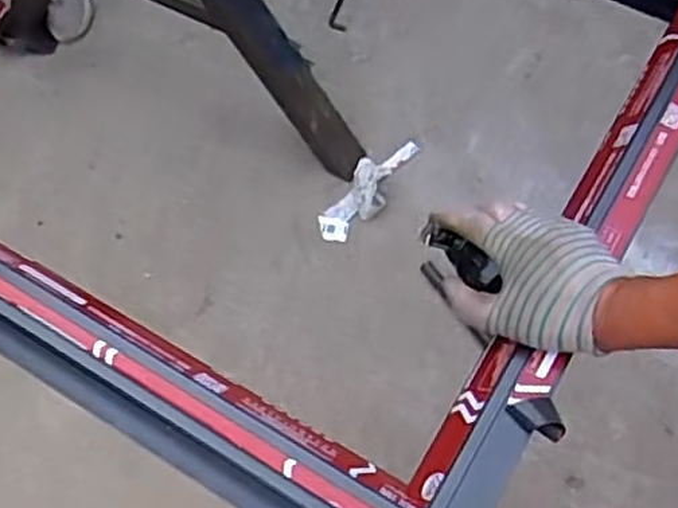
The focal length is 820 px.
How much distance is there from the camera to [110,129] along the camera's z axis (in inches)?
69.33

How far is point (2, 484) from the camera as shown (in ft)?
4.663

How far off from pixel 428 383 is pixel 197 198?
2.019 feet

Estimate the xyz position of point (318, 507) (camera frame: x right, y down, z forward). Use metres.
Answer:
(-0.015, 0.186, 0.598)

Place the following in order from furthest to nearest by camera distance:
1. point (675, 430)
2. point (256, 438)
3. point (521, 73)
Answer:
point (521, 73)
point (675, 430)
point (256, 438)

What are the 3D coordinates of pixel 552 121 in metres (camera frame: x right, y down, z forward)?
(0.479, -0.298, 1.858)

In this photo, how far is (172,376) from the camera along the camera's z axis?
25.02 inches

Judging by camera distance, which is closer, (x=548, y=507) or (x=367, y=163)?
(x=548, y=507)

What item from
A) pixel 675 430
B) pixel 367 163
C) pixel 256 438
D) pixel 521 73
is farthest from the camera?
pixel 521 73

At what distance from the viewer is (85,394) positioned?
0.688 m

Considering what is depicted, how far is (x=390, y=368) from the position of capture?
5.447 ft

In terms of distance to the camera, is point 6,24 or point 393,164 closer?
point 393,164

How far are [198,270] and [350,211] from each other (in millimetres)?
336

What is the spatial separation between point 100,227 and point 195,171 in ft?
0.745

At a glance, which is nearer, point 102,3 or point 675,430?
point 675,430

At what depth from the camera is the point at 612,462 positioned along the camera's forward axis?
1.447 metres

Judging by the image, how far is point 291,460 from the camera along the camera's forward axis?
1.964 ft

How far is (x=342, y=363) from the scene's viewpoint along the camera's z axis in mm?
1671

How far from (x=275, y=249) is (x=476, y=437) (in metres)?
1.135

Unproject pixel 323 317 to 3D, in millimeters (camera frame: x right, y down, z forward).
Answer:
(-31, 129, 1660)

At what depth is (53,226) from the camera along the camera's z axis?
1668mm

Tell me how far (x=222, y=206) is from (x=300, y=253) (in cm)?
19.0

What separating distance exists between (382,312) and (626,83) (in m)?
0.789
